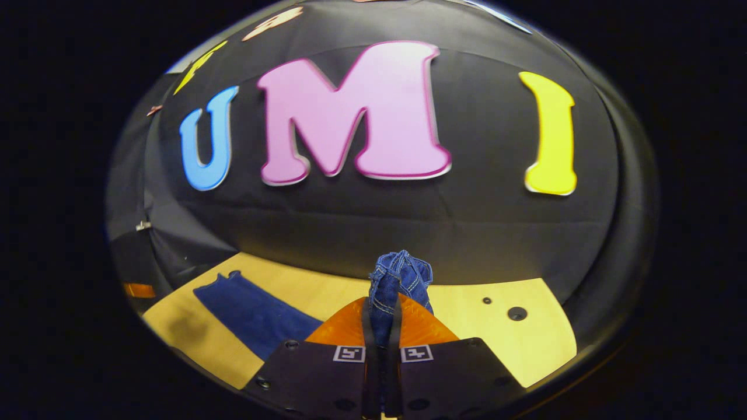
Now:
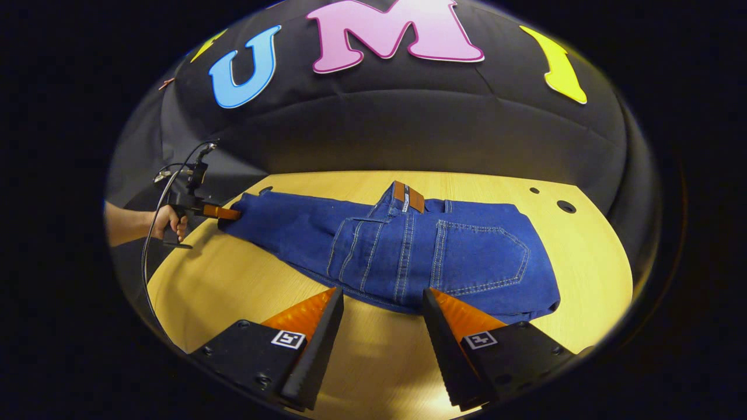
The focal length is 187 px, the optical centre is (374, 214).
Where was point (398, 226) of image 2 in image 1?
hidden
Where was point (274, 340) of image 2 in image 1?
on the gripper
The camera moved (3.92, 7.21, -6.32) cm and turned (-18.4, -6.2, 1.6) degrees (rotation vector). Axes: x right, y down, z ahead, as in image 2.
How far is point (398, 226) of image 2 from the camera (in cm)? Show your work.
Same point in image 1: hidden, so can't triangulate
Depth by eye ~ 27.2 cm
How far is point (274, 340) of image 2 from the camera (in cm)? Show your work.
Same point in image 1: it moves with the camera, so can't triangulate
Depth by eye ~ 5.6 cm
